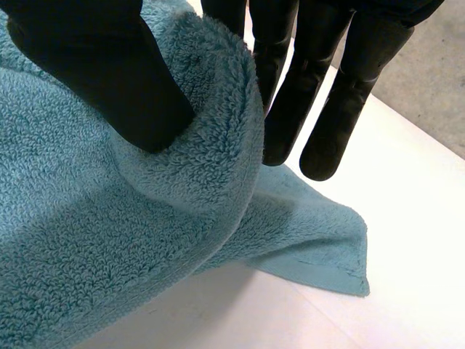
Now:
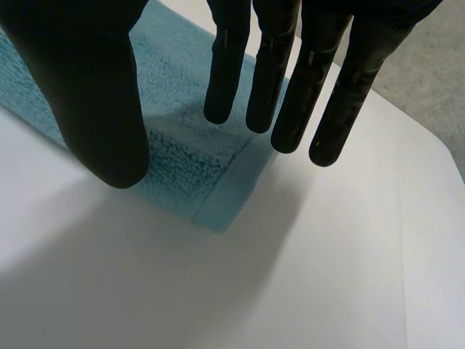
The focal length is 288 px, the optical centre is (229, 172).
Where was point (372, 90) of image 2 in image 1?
[445, 147]
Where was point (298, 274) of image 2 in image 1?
out of view
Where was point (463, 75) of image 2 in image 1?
out of view
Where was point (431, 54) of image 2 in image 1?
out of view
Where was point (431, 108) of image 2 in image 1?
out of view
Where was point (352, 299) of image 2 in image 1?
out of view
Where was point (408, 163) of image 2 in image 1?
out of view
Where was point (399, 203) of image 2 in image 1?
out of view
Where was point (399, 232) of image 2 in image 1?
out of view
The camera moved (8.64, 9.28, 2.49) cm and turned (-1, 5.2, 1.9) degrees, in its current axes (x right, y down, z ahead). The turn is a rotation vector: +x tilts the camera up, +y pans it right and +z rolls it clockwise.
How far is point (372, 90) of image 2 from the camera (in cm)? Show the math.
In image 1: (445, 147)
Lens distortion: small
With the camera's turn undone = (445, 147) rotated by (1, -5.2, -1.9) degrees = (406, 137)
Disparity in y = 137 - 90 = 47 px
Pixels from centre = 137 - 172 = -35 px
Depth = (focal length * move down - pixels from centre * move ahead) / disparity = (288 * 9.28 - (-35) * 2.49) / 47 = (2672.64 - (-87.15)) / 47 = 2759.79 / 47 = 58.7 cm
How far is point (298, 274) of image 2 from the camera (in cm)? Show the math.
In image 1: out of view, so can't triangulate
Depth by eye ~ 19.4 cm
